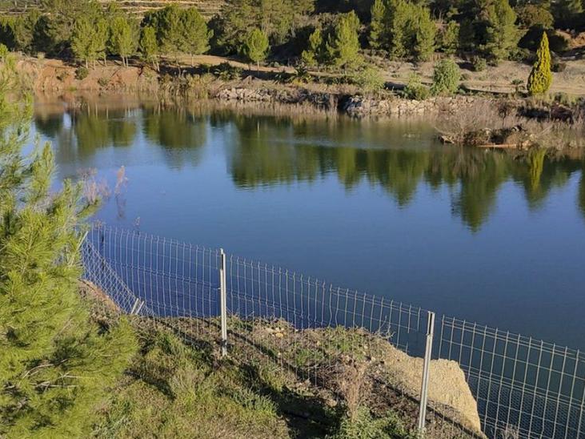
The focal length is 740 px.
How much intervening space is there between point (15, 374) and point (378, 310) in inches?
270

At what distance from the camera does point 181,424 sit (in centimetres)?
604

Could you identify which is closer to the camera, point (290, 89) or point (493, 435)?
point (493, 435)

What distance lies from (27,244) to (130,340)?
4.63 feet

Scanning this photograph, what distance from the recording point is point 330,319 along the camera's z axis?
9618 millimetres

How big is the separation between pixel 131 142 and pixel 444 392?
21467 millimetres

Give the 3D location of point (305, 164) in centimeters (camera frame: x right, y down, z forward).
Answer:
(39, -169, 2281)

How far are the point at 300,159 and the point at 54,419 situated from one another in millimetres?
19199

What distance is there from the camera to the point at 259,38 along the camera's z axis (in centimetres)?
4732

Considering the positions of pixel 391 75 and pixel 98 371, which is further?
pixel 391 75

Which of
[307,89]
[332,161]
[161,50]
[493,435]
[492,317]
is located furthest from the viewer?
[161,50]

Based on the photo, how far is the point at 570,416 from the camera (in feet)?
25.7

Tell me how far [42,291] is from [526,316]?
8253 mm

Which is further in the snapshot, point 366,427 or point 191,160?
point 191,160

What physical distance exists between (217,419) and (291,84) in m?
37.9

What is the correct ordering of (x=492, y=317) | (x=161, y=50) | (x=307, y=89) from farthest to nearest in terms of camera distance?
(x=161, y=50) > (x=307, y=89) > (x=492, y=317)

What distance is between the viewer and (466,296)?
1169 cm

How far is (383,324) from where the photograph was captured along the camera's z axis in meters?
10.0

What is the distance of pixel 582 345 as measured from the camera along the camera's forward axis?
9.95 m

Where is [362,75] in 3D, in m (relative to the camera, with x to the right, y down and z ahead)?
(3.65, -7.55, 38.87)

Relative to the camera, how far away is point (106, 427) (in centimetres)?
580

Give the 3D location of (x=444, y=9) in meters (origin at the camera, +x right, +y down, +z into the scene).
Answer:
(11.99, -16.58, 58.51)

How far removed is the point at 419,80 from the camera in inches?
1553
